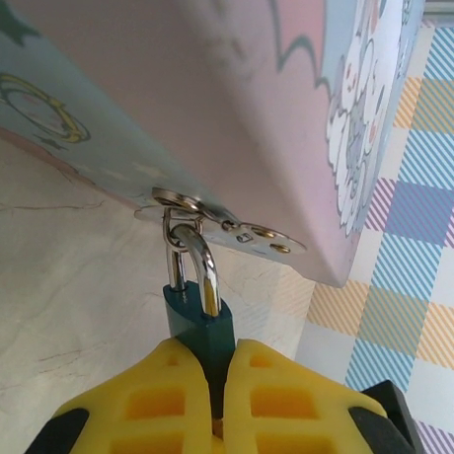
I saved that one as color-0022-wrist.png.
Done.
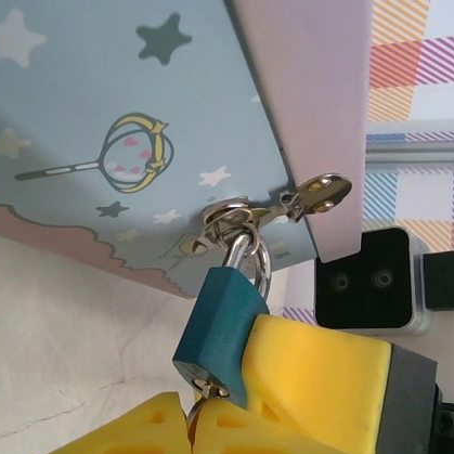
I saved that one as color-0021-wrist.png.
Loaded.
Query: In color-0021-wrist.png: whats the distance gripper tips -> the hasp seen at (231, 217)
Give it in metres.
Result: 0.048 m.
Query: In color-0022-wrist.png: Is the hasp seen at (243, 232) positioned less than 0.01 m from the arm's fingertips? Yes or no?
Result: No.
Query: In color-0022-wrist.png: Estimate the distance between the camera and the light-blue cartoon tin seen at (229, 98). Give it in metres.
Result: 0.046 m.
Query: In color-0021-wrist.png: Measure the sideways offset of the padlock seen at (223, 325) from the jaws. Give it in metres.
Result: 0.006 m right.
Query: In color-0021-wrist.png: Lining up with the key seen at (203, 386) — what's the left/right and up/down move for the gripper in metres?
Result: 0.002 m right / 0.008 m up.
